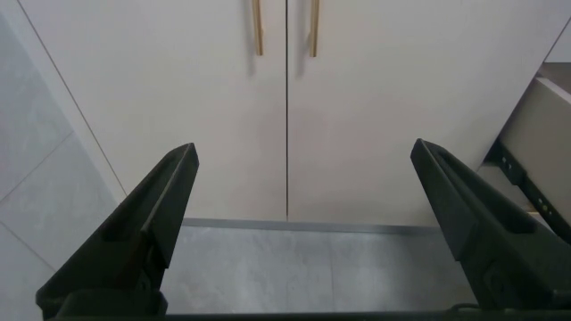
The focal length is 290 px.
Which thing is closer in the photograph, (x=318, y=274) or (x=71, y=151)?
(x=71, y=151)

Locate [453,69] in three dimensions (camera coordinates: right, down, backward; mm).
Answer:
(258, -143, -440)

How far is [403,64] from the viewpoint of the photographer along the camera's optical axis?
0.439 meters

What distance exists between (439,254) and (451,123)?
40.4 cm

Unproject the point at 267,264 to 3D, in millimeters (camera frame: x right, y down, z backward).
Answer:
(-43, 255, -731)

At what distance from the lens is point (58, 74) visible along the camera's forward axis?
48.3 cm

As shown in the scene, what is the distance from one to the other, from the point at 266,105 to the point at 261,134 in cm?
6.1

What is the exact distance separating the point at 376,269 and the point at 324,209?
0.700 feet

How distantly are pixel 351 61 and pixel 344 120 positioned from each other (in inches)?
4.25

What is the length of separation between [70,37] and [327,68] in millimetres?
392

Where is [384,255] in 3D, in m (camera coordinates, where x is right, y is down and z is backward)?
(0.256, 0.237, -0.745)

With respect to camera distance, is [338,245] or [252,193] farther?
[338,245]

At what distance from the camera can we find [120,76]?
1.566 feet

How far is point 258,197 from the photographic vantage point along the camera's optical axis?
0.663 metres

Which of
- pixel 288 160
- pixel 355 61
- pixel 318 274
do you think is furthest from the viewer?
pixel 318 274

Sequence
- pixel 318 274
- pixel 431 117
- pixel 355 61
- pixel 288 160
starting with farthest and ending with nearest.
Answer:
pixel 318 274 > pixel 288 160 > pixel 431 117 > pixel 355 61

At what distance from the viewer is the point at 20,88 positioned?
1.491 feet

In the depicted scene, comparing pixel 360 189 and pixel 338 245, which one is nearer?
pixel 360 189

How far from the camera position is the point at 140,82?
483 mm

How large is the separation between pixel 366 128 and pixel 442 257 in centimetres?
45.7

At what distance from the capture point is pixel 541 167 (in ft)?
1.484

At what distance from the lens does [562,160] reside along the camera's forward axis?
41.4 centimetres

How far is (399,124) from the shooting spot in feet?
1.679
